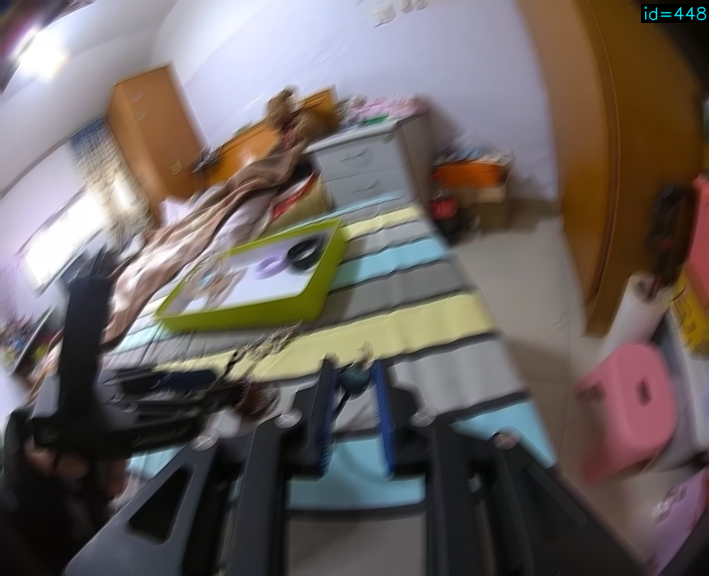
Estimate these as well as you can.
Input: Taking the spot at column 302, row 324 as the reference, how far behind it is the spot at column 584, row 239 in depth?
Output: 329 mm
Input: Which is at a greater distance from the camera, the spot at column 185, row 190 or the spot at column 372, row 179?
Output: the spot at column 185, row 190
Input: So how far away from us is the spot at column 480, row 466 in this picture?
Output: 61 mm
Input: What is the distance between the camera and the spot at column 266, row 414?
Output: 185 mm
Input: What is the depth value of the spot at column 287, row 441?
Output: 70 mm
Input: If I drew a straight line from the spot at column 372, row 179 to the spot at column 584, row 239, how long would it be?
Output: 791 mm
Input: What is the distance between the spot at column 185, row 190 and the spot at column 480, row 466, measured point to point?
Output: 2522 mm
